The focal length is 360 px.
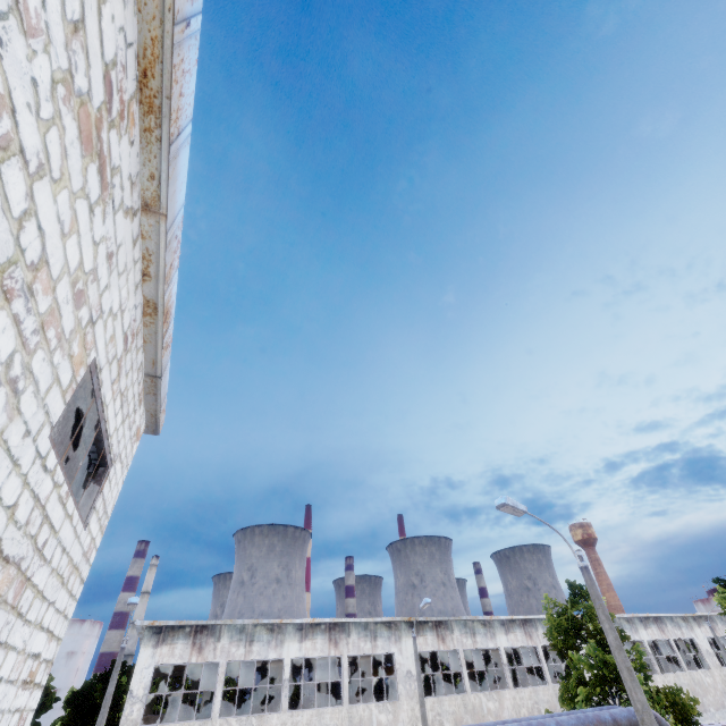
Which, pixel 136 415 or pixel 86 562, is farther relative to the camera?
pixel 136 415

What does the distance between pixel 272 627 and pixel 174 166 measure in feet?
96.0

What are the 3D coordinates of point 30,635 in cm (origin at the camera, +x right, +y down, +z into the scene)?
(-384, 315, 419)

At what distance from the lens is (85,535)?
5.46 metres

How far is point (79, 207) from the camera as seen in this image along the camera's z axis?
3016 mm

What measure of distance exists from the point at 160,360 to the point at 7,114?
4941 millimetres

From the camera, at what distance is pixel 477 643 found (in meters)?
29.5

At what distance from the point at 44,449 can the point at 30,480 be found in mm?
284

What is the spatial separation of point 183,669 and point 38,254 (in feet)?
144

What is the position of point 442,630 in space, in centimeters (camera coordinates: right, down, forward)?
(642, 2146, 2916)

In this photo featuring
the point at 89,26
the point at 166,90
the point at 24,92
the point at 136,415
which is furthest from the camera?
the point at 136,415

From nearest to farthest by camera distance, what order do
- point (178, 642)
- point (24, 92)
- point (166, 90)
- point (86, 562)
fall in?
point (24, 92) < point (166, 90) < point (86, 562) < point (178, 642)

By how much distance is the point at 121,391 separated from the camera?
18.2 ft

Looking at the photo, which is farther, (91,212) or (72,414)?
(72,414)

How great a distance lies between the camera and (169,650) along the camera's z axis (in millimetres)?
22141

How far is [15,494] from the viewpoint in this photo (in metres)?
3.08

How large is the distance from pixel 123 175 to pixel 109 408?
3.15 metres

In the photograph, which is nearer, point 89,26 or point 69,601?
point 89,26

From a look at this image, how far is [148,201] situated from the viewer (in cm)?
440

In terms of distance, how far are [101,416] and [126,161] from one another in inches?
129

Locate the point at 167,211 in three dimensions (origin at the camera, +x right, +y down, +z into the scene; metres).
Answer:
(-2.43, -1.88, 4.50)

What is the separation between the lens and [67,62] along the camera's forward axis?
7.92 feet

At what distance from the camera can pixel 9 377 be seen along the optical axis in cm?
261
